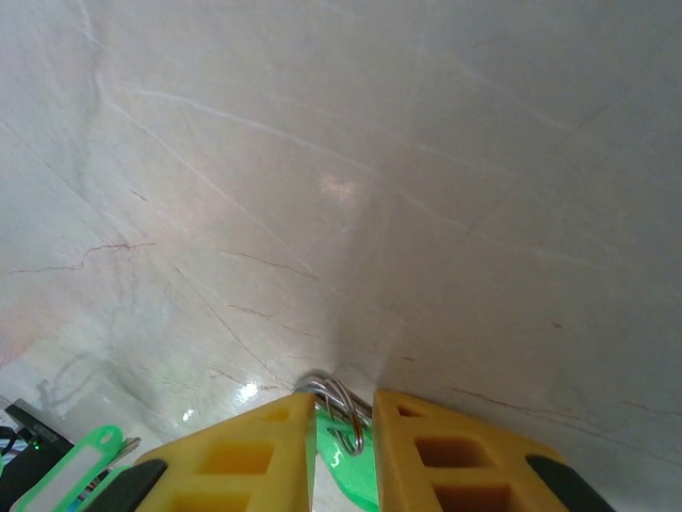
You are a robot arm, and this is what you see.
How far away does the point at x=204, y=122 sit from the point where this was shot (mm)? 71 mm
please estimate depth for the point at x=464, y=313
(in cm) 6.6 cm
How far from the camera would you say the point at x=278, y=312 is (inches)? 3.6 in
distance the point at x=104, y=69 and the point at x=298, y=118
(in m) 0.042 m
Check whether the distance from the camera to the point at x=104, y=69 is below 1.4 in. nope
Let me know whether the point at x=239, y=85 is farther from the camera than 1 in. yep
